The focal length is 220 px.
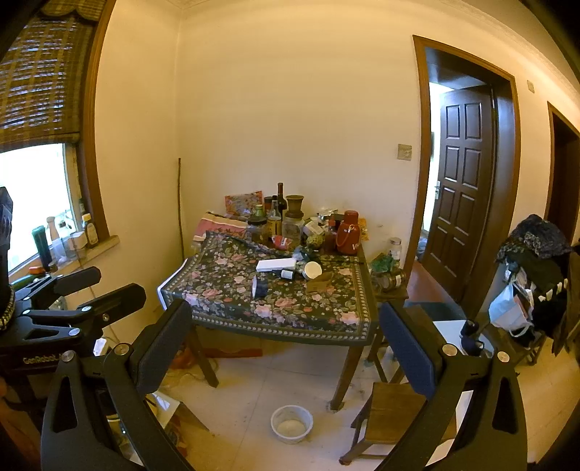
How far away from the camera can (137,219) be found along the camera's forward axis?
104.3 cm

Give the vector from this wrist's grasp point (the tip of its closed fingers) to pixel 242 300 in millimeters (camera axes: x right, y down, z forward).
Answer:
(-130, 158, 552)

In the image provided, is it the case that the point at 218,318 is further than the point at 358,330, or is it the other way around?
the point at 218,318

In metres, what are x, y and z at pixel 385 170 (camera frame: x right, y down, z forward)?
(0.553, -0.376, 1.086)

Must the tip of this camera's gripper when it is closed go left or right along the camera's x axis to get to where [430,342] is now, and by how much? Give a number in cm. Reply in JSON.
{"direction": "right", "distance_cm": 5.9}

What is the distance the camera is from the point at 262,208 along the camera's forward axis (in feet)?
3.879

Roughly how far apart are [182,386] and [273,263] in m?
0.920

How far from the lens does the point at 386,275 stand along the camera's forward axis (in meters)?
1.091

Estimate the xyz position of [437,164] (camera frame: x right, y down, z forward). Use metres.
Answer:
(1.602, -0.778, 1.820)

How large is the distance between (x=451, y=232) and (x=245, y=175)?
6.083 feet

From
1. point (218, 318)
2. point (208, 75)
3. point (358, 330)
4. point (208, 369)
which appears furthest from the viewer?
point (208, 75)

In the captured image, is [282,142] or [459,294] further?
[459,294]

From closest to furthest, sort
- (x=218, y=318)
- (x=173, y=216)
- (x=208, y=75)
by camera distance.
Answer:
1. (x=218, y=318)
2. (x=208, y=75)
3. (x=173, y=216)

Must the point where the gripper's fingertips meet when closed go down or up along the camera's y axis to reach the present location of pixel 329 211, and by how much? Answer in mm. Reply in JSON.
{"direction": "up", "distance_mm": 196}

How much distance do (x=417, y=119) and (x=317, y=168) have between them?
652 mm

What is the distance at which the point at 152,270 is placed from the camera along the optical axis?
3.909ft

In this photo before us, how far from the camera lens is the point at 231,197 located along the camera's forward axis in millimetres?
1314

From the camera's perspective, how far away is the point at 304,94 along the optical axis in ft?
3.327

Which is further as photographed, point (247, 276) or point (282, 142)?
point (282, 142)

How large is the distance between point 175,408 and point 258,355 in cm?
70.8

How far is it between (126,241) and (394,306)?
1242 mm

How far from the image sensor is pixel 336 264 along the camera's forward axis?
2.909 feet

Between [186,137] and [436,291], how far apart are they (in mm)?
2447

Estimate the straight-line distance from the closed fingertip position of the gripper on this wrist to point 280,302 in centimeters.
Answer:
57.2

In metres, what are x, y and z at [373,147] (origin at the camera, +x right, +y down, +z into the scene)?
(0.483, -0.493, 1.052)

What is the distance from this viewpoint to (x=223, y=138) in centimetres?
120.1

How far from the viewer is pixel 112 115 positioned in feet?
2.340
